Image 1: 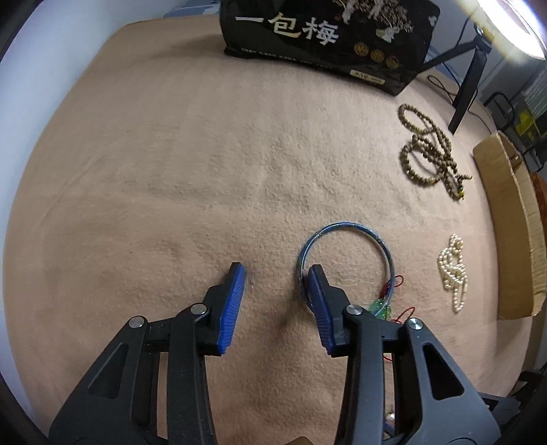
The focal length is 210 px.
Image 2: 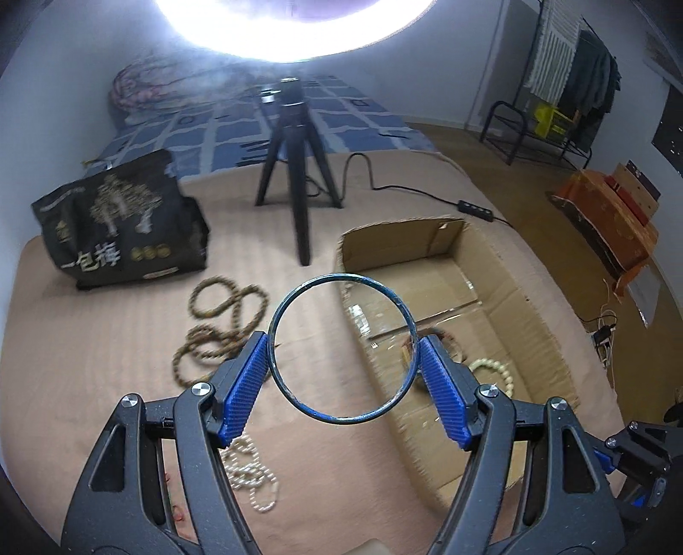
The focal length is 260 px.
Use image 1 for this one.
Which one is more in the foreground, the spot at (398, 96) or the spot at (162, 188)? The spot at (162, 188)
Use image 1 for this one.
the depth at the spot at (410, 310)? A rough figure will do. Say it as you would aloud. One hundred twenty-four millimetres
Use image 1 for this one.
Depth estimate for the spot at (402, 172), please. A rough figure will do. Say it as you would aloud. One hundred sixty-five millimetres
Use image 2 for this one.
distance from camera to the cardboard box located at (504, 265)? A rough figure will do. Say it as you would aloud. Two hundred forty-eight millimetres
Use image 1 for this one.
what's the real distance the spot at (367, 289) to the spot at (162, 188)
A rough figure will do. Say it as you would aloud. One hundred fifty-seven millimetres
